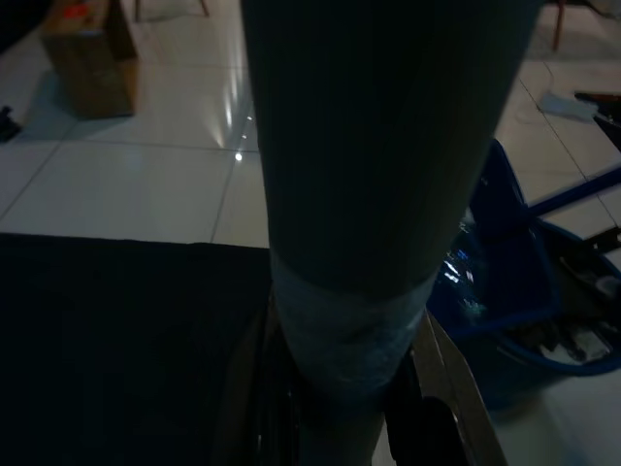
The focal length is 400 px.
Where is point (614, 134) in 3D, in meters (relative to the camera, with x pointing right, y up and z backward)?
(0.960, 0.312, -1.222)

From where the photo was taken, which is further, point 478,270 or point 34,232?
point 34,232

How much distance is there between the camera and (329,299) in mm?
55

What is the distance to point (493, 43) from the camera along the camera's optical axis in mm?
44

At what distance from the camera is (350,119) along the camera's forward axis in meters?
0.046

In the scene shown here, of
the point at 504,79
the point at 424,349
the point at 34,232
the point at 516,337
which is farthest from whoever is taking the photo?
the point at 34,232

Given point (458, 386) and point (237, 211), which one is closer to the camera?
point (458, 386)

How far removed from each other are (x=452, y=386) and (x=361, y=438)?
2.3 cm

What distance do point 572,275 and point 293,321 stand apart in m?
0.655

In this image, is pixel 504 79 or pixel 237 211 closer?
pixel 504 79

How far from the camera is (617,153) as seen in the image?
1.171 m

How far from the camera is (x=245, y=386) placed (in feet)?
0.213

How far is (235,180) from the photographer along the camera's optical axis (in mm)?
1016

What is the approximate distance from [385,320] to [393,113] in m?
0.028

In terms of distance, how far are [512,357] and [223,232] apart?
24.59 inches

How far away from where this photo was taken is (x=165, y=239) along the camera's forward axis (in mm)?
874

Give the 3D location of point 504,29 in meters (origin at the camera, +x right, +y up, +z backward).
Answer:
(0.022, 0.023, -0.044)

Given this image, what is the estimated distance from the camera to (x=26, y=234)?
0.863m

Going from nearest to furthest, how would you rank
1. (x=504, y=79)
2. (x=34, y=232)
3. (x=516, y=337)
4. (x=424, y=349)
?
1. (x=504, y=79)
2. (x=424, y=349)
3. (x=516, y=337)
4. (x=34, y=232)

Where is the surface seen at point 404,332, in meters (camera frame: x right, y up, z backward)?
(0.014, -0.015, -0.061)

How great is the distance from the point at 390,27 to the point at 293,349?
50 millimetres

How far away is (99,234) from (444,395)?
0.946 metres

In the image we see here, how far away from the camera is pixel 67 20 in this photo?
3.366 feet
